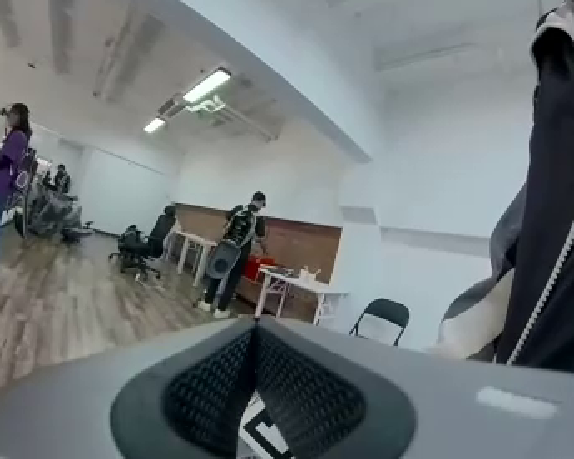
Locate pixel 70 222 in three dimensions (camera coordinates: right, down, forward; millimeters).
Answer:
(-3854, -31, 3523)

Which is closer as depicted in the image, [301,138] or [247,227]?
[247,227]

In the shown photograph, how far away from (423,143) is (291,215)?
1.87 metres

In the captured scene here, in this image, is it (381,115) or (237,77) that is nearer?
(381,115)

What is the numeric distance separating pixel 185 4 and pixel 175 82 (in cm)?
345.0

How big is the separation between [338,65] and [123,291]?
11.099 feet

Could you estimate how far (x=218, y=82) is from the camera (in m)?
2.83

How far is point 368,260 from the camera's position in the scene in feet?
8.59

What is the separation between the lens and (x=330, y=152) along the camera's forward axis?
128.68 inches

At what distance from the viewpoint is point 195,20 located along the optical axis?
1084mm

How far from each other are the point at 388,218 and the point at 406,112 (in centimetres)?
123.8

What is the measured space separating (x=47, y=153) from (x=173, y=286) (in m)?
4.65

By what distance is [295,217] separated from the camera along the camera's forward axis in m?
3.45

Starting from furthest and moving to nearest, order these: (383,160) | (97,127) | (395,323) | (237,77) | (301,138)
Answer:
1. (97,127)
2. (301,138)
3. (237,77)
4. (383,160)
5. (395,323)

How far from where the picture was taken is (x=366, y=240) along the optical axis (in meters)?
2.67

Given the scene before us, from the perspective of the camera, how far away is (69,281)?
7.006 feet

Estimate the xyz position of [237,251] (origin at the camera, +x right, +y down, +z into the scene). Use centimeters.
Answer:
(-57.4, 26.7, 286.9)

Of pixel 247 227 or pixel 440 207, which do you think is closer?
pixel 440 207

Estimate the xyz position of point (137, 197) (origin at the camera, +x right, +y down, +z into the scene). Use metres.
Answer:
(-3.565, -0.721, 5.280)

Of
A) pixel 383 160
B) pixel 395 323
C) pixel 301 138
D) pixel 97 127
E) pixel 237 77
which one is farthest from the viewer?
pixel 97 127

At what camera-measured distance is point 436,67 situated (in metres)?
2.15

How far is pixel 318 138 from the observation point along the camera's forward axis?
3.46 meters

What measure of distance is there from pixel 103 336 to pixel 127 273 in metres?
2.03
